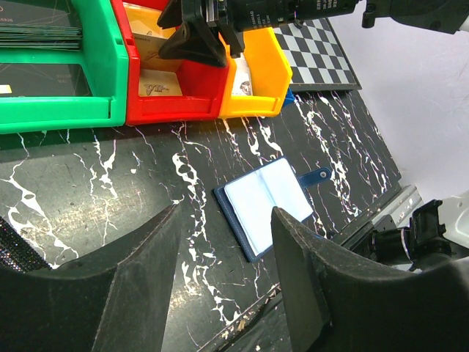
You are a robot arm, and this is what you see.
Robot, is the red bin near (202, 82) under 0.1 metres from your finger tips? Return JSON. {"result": false}
